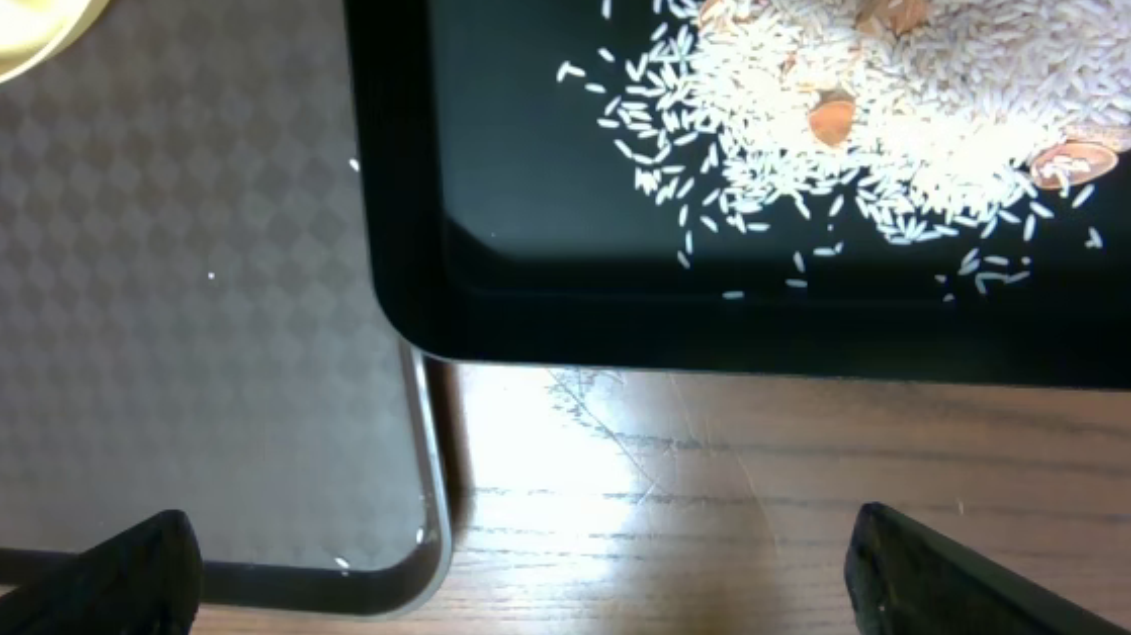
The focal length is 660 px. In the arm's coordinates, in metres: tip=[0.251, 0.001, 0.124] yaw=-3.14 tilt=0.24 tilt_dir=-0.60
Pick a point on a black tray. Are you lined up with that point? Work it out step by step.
Black tray: at (527, 274)
Going straight down, the gripper lands at: (589, 326)
Offset right in the picture ≈ -0.023 m
Offset up in the picture ≈ 0.013 m
Picture right, in the arm's axes = (cos(yaw), sin(yaw)) = (cos(-3.14), sin(-3.14)) = (-1.000, -0.002)
Picture up, in the arm's axes = (-sin(yaw), cos(yaw)) = (0.002, -1.000)
Move = offset right · picture right + offset up · picture up = -0.023 · (-1.000, -0.002) + 0.013 · (0.002, -1.000) = (0.023, -0.013) m
Target = tip + move = (0.251, 0.001) + (0.023, -0.013) = (0.274, -0.012) m
Length of the move = √(0.023² + (-0.013)²) = 0.026 m
Lined up (within 0.02 m)? 0.026 ≥ 0.02, so no
